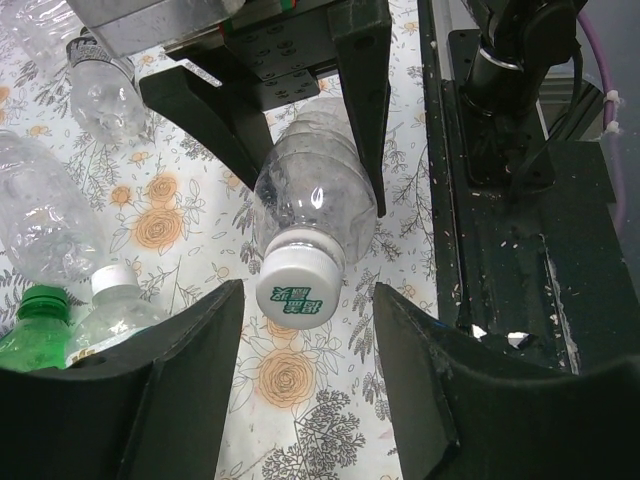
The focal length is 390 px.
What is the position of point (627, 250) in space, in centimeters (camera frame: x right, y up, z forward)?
(24.1, -0.5, 29.6)

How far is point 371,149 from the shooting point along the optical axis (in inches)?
7.55

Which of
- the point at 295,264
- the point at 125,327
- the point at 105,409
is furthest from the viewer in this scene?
the point at 125,327

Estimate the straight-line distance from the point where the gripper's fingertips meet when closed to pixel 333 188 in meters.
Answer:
0.044

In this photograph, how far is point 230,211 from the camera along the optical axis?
342 mm

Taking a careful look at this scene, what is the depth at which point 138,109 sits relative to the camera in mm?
375

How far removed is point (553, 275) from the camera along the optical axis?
0.954 feet

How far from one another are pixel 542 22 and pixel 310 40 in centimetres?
18.7

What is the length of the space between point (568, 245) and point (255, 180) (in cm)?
25.0

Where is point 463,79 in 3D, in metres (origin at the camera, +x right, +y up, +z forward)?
(0.149, 0.162, 0.383)

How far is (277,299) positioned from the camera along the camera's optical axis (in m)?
0.136

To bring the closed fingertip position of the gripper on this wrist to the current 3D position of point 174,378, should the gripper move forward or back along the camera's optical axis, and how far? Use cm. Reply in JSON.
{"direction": "back", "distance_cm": 7.1}

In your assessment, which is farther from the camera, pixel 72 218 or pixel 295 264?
pixel 72 218

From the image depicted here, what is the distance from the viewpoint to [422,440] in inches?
3.38

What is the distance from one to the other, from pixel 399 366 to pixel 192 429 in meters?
0.056

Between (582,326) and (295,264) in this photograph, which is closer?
(295,264)

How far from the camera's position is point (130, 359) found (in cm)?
7.5

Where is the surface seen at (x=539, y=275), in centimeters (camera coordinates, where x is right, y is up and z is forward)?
(17.3, -2.4, 29.5)

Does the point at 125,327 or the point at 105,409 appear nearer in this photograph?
the point at 105,409

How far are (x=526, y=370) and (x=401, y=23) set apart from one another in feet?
1.516

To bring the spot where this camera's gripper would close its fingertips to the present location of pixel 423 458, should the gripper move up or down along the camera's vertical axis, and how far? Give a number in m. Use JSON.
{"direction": "down", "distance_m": 0.029}

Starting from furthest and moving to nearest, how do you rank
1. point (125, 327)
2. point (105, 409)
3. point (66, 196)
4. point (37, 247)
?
point (66, 196) → point (37, 247) → point (125, 327) → point (105, 409)

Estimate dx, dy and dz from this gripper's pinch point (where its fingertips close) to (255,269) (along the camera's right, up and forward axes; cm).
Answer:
(-4.4, -0.3, 16.6)

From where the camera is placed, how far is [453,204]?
13.15 inches

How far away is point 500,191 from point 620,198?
94mm

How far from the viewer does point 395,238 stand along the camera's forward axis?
1.040 feet

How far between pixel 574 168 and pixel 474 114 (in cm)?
9.7
